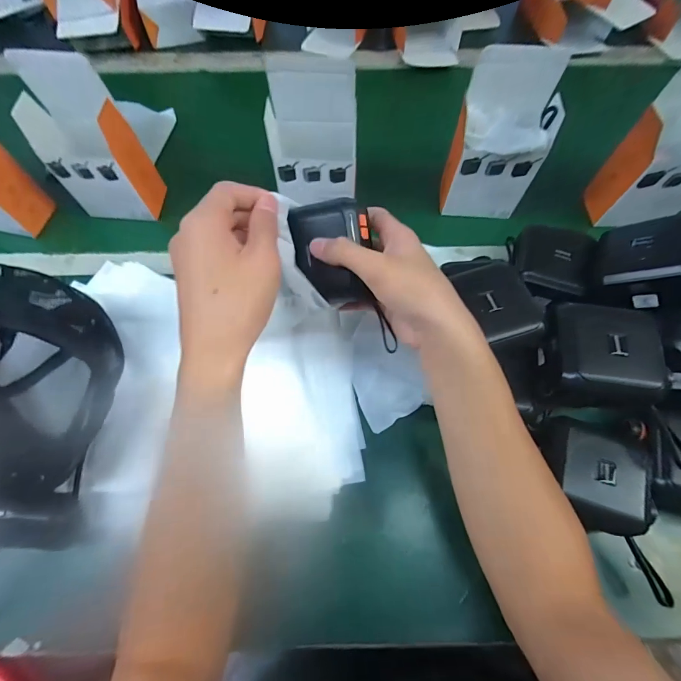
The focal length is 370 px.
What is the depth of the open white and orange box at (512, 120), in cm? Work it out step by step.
Edges: (532, 45), (482, 217)
Real size: about 22.1 cm
Size in pixels = sqrt((532 - 482)^2 + (217 - 45)^2) = 179 px
Depth = focal length * real size / size in pixels = 370 * 22.1 / 179 = 45.7 cm
